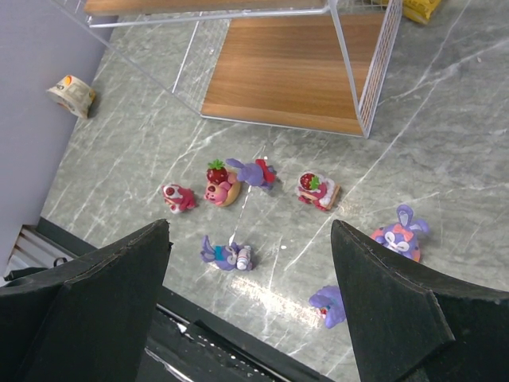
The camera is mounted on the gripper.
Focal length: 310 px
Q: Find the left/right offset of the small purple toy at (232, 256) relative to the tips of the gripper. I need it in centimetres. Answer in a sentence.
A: The side offset from the fingertips to the small purple toy at (232, 256) works out to 3.5 cm to the left.
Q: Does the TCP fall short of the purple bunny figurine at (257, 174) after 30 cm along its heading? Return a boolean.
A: False
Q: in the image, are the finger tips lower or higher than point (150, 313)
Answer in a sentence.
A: In the image, the finger tips appear higher than point (150, 313).
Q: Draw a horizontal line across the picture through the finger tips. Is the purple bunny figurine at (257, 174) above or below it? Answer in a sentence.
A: In the picture, the purple bunny figurine at (257, 174) is above the finger tips.
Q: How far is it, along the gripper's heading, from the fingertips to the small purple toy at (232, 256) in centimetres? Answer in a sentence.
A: In the pointing direction, the distance still to close between the jaws and the small purple toy at (232, 256) is 12.8 cm.
